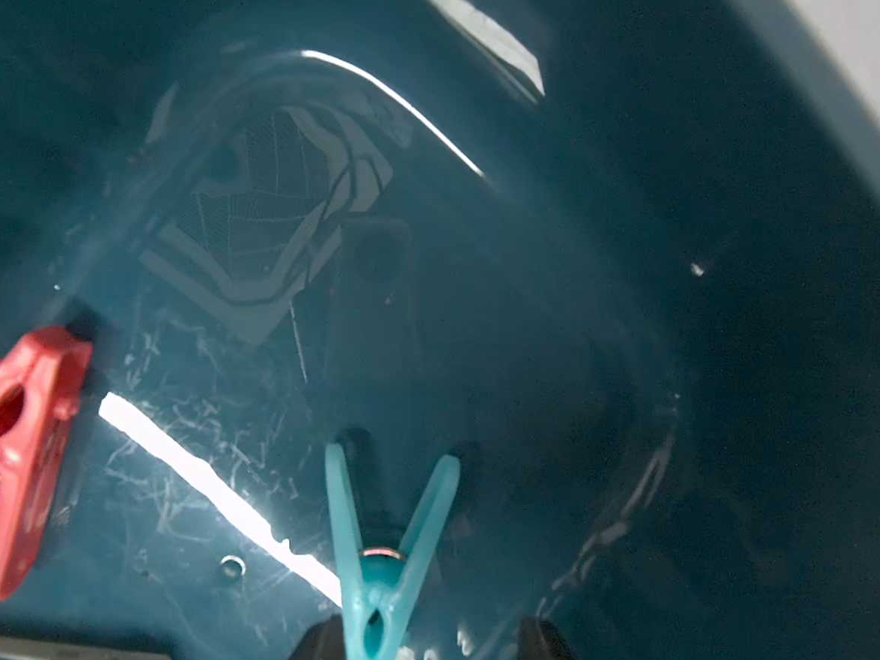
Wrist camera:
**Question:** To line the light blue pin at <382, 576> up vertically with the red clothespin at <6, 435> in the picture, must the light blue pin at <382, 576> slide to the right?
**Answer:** no

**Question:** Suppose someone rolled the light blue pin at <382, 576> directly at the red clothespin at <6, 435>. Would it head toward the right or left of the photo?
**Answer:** left

